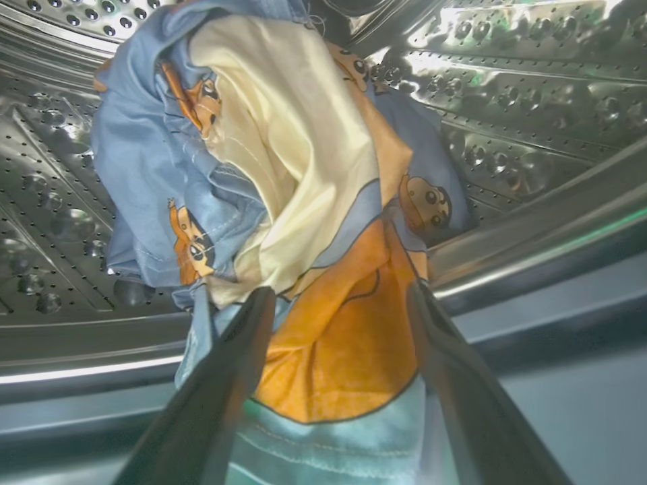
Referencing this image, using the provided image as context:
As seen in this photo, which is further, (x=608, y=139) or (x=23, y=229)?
(x=23, y=229)

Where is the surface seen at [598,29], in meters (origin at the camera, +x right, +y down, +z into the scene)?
(0.158, -0.123, 0.168)

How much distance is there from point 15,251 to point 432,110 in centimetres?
30.8

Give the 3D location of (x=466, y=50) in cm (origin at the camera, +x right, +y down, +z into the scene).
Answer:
(10.9, -14.7, 23.8)

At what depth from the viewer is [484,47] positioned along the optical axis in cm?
22.7

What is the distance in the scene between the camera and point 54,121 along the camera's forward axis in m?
0.269

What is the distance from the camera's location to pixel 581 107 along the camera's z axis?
0.179m

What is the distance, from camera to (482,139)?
0.743 ft

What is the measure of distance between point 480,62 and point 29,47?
0.352 meters

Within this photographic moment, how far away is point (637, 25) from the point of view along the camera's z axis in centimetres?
15.3

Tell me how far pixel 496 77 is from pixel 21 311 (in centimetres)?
34.6

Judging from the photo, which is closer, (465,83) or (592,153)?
(592,153)

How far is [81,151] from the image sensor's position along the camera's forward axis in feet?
0.898

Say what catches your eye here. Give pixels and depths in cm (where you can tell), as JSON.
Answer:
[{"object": "steel drum", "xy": [20, 168], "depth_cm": 24.4}, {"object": "clothes", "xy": [297, 168]}]

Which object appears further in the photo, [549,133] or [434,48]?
[434,48]

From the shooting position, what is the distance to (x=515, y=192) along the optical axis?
20.9cm

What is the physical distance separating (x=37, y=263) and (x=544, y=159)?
13.20 inches

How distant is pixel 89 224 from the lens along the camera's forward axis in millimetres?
254
